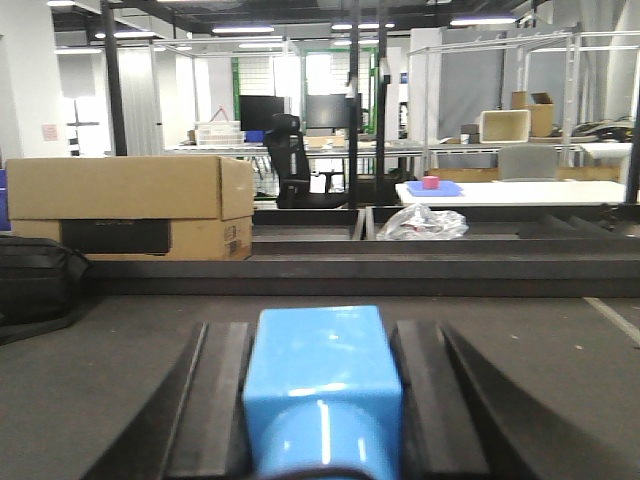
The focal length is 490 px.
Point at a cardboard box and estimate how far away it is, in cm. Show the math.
Position in the image: (161, 207)
Edge pixels: (130, 157), (130, 259)
Apparent size = 259 - 157 = 102 px
True size ≈ 21.1 cm
Distance from the camera = focal length · true size / apparent size = 490 · 21.1 / 102 = 101.4 cm
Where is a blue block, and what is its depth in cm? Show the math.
Position in the image: (323, 394)
Edge pixels: (244, 393), (401, 393)
Apparent size = 401 - 244 = 157 px
True size ≈ 2.7 cm
Distance from the camera = focal length · true size / apparent size = 490 · 2.7 / 157 = 8.4 cm
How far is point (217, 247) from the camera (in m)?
1.02
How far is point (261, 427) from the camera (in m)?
0.09
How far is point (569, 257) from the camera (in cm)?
111.7
